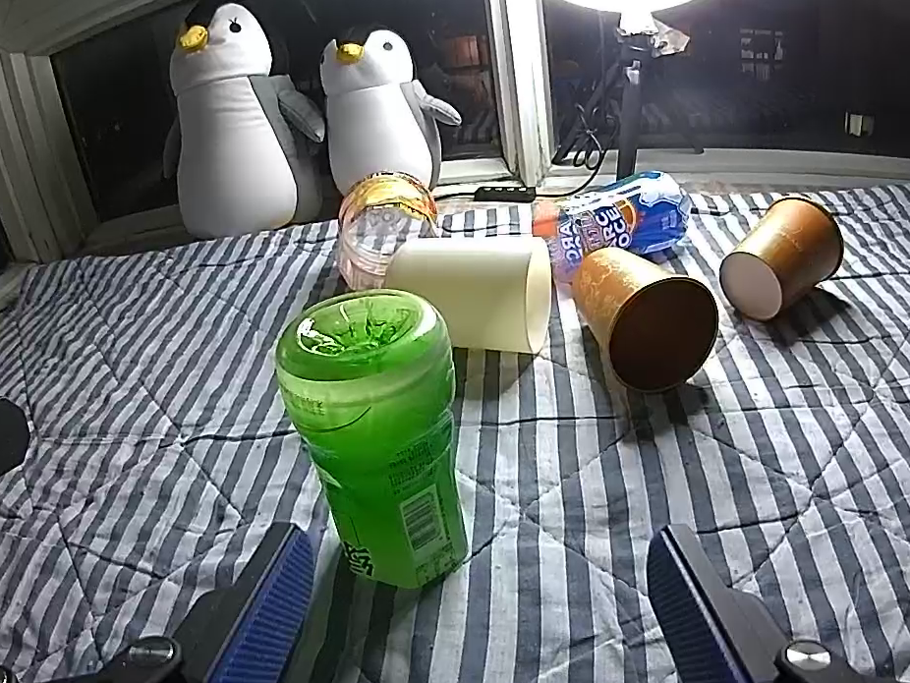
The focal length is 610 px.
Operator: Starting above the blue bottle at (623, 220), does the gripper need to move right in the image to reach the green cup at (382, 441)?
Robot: no
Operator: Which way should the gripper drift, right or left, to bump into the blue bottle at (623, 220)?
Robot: right
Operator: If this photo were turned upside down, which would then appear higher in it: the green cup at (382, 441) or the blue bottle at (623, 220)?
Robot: the green cup
